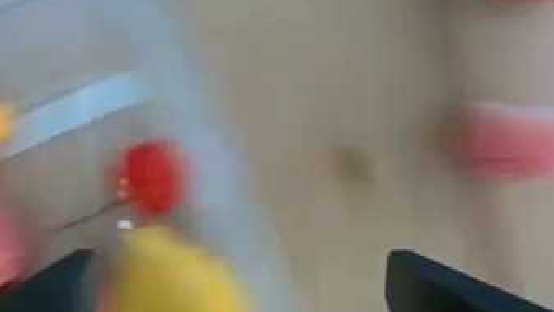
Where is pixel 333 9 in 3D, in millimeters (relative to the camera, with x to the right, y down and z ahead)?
(21, -55, 210)

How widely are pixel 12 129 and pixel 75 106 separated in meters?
0.03

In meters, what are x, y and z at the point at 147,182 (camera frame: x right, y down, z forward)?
(-0.044, 0.009, 0.177)

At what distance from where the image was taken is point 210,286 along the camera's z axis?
169mm

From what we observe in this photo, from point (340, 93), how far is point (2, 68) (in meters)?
0.13

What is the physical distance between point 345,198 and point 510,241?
68mm

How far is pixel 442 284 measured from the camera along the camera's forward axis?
0.301 feet

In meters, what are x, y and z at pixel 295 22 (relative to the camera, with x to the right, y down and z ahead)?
(0.006, -0.050, 0.208)

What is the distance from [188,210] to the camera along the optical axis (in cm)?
20.1

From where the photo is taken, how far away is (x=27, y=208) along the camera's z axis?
0.620ft

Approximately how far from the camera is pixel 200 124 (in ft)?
0.66

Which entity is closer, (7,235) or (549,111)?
(7,235)

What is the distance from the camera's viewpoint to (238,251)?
0.21 m

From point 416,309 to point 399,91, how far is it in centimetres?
12.8

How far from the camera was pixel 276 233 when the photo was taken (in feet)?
0.70

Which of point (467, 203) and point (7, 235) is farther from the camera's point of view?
point (467, 203)

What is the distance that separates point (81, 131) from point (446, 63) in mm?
139

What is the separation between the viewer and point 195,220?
0.20 meters

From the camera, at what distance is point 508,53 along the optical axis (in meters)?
0.22

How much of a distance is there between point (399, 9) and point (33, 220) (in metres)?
0.16
